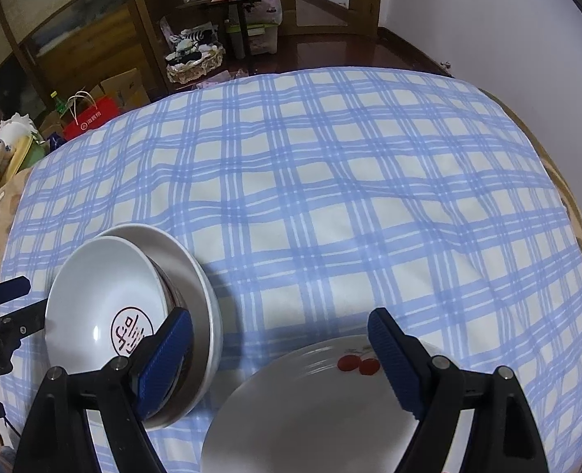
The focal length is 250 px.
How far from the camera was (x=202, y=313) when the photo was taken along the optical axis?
5.63 inches

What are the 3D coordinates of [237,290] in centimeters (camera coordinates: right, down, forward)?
(-3.9, 4.0, 18.0)

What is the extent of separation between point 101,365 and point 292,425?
5.58 inches

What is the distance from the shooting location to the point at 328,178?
0.717 feet

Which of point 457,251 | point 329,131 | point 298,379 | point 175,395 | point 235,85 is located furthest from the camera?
point 235,85

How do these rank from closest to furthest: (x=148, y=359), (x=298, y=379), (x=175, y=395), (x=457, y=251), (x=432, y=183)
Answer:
(x=148, y=359) < (x=175, y=395) < (x=298, y=379) < (x=457, y=251) < (x=432, y=183)

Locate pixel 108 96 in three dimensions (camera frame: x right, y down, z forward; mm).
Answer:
(-707, -557, 692)

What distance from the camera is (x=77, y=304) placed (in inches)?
5.12

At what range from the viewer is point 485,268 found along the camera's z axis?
176 millimetres

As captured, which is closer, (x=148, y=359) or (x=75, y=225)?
(x=148, y=359)

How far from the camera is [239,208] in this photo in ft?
0.69

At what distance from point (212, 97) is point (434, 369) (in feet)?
1.17

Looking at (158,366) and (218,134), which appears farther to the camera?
(218,134)

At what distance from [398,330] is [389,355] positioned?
0.034 feet

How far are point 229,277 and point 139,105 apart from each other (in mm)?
1111

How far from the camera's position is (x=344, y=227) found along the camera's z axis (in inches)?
7.62

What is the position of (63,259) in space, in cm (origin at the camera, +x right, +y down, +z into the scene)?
(-26.3, 2.5, 20.5)

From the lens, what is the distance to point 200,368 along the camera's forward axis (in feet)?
0.41

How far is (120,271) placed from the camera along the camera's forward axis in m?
0.14

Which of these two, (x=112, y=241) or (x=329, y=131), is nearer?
(x=112, y=241)

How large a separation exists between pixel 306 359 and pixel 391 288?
0.269ft

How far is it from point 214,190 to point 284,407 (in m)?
0.18

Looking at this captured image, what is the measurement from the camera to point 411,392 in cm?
6.4
